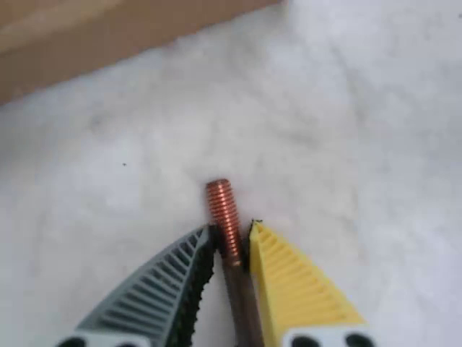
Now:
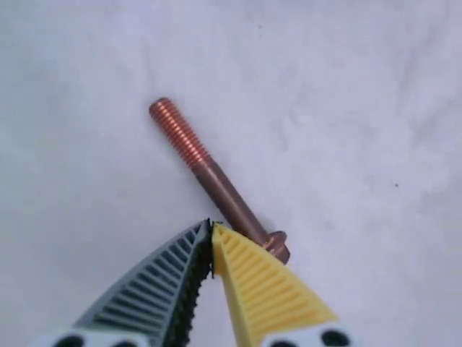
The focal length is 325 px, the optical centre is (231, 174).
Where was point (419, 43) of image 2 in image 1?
[32, 230]
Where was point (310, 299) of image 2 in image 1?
moved
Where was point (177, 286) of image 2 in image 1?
on the gripper
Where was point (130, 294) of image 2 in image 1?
on the gripper
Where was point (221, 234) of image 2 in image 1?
moved
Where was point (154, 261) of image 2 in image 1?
on the gripper
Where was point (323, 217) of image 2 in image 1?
out of view
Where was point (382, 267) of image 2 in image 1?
out of view
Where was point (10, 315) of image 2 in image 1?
out of view
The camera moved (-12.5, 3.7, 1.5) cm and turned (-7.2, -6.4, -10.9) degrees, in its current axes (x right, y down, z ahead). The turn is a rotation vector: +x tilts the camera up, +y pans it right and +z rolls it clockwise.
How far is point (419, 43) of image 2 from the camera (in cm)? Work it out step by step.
In image 1: (32, 230)
Lens distortion: small
Without the rotation = (32, 230) rotated by (7.2, 6.4, 10.9) degrees = (77, 154)
Disparity in x = 77 - 419 = -342 px
Pixels from centre = 77 - 231 = -154 px
Depth = (focal length * move right - pixels from centre * move ahead) / disparity = (325 * (-12.5) - (-154) * 1.5) / (-342) = (-4062.5 - (-231)) / (-342) = -3831.5 / (-342) = 11.2 cm
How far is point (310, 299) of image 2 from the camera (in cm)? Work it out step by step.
In image 1: it moved, so can't triangulate
Estimated depth ≈ 8.7 cm
